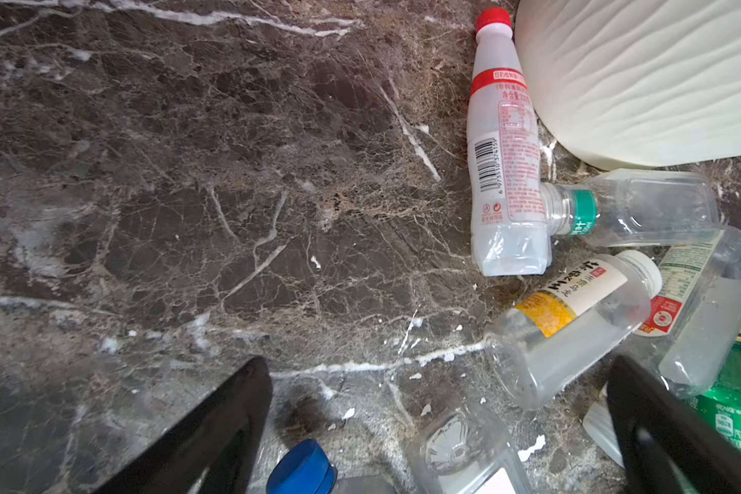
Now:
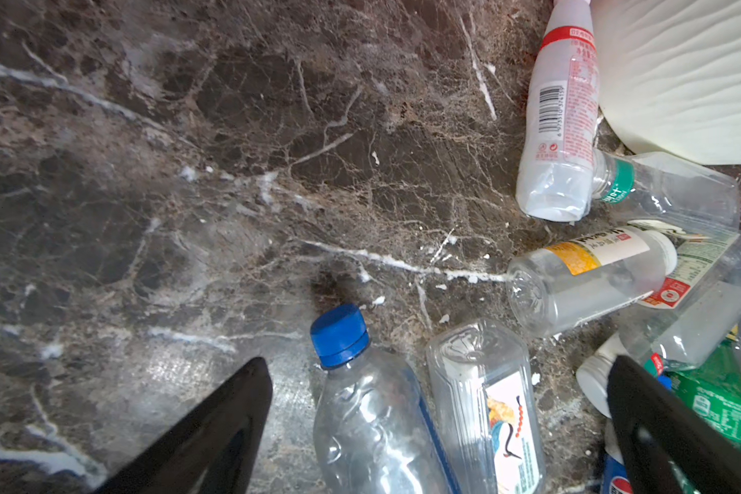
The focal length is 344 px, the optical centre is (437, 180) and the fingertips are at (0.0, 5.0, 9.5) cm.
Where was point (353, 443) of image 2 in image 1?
out of view
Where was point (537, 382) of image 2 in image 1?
[543, 444]
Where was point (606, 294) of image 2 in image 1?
[594, 338]
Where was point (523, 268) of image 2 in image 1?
[496, 338]
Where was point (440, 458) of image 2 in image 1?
out of view
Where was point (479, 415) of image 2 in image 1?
out of view
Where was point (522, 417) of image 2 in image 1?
out of view
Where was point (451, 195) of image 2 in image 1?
[407, 275]
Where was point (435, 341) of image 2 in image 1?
[420, 438]
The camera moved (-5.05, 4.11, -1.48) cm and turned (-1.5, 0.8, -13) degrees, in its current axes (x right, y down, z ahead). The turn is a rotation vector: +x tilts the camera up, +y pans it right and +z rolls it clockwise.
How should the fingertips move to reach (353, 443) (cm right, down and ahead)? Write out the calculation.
In image 1: out of view, so can't triangulate
Depth by eye ~ 17.6 cm
Right of the camera ~ -4.3 cm
Down from the camera ~ 12.7 cm
From the fingertips = (right, down, depth) - fingertips = (-4.3, 12.7, 17.6) - (0.0, 5.0, 9.5) = (-4.3, 7.7, 8.1) cm
Between the fingers? no
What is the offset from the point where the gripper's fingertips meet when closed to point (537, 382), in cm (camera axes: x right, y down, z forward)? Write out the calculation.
In image 1: (543, 444)
Lens distortion: small
Without the rotation = (543, 444) rotated by (1.5, -0.8, 13) degrees = (476, 445)
Shift in y = 445 - 382 = 63 px
Pixels from centre = 445 - 180 = 265 px
Depth = (focal length * move down - pixels from centre * move ahead) / shift = (344 * 4.11 - 265 * (-1.48)) / 63 = (1413.84 - (-392.2)) / 63 = 1806.04 / 63 = 28.7 cm
Right of the camera ~ 8.4 cm
Down from the camera ~ 15.9 cm
From the fingertips = (right, down, depth) - fingertips = (8.4, 15.9, 28.7) - (0.0, 5.0, 9.5) = (8.4, 10.9, 19.2) cm
Between the fingers? no
